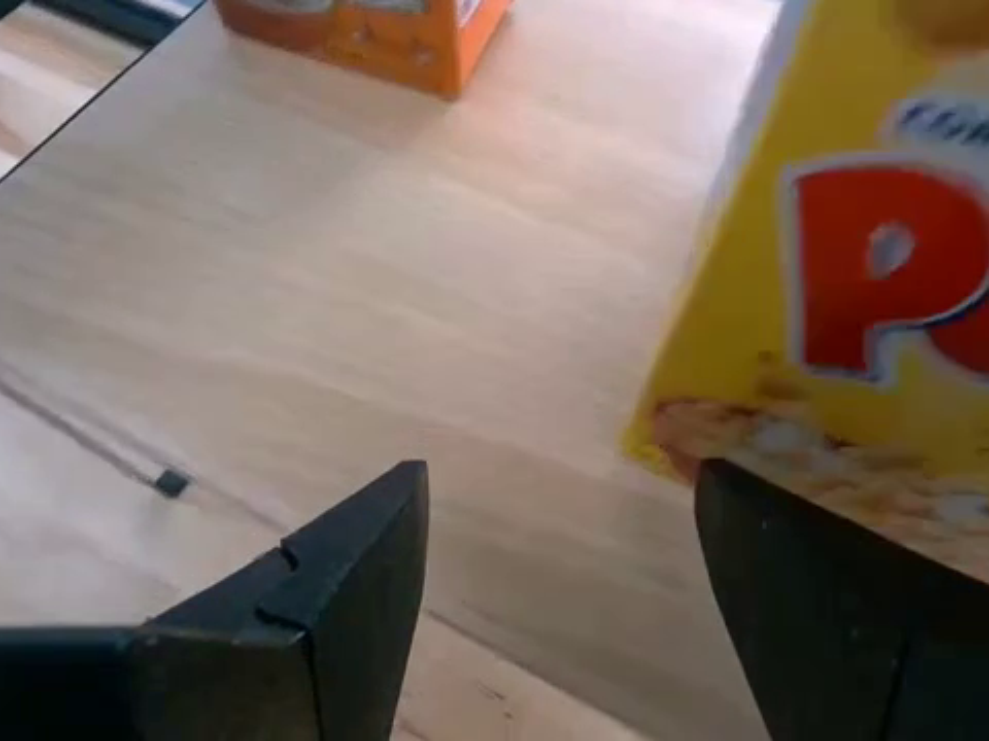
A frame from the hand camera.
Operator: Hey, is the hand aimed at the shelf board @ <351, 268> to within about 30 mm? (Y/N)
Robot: N.
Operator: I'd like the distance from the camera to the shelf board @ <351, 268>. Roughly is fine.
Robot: 151 mm.
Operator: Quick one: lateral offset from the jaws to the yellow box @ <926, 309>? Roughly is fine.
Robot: Right by 30 mm.
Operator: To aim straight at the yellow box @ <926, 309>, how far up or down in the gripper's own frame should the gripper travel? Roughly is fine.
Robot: Up by 39 mm.
